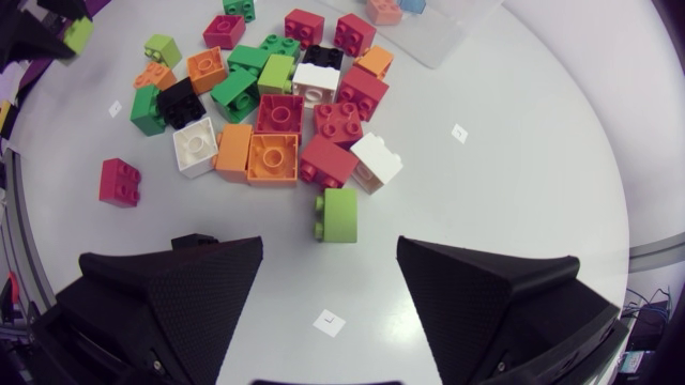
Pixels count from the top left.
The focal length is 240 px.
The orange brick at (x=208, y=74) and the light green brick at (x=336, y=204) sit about 14.3 cm from each other.
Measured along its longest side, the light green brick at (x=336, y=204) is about 3.0 cm.
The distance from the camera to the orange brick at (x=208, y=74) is 16.3 cm.
